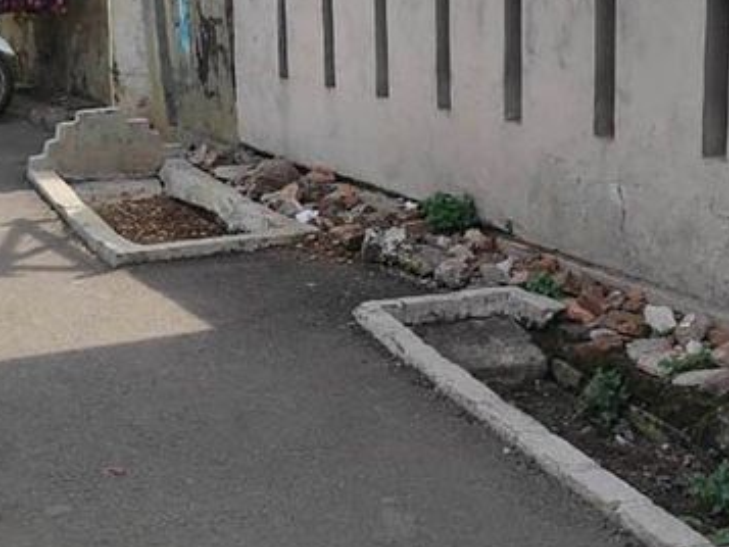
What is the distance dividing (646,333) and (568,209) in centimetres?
88

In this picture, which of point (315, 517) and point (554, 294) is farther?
point (554, 294)

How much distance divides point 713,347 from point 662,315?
14.5 inches

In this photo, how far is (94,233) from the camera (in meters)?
7.18

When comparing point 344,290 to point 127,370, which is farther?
point 344,290

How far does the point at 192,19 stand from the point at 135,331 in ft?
15.9

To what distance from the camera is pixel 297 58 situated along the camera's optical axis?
8605mm

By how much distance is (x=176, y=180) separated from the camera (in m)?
8.72

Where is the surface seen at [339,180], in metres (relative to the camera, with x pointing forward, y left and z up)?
(8.24, 0.15, 0.56)

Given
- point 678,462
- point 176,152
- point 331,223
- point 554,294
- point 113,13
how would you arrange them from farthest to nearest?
point 113,13
point 176,152
point 331,223
point 554,294
point 678,462

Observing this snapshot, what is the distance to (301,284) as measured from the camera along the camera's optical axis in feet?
21.0

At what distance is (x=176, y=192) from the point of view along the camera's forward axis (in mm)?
8674

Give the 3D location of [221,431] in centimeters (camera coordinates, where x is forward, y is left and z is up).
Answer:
(462, 48, -53)

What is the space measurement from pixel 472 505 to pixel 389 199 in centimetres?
380

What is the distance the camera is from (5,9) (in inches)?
467

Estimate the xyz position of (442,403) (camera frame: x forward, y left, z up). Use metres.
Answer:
(4.86, -0.27, -0.45)

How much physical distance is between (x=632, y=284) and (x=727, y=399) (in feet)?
3.56

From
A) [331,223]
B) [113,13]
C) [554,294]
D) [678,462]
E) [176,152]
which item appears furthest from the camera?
[113,13]

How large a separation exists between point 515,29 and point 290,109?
262 cm

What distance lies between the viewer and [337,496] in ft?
13.5

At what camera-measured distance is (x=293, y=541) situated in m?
3.82

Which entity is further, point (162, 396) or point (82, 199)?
point (82, 199)

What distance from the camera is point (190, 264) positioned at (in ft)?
22.3
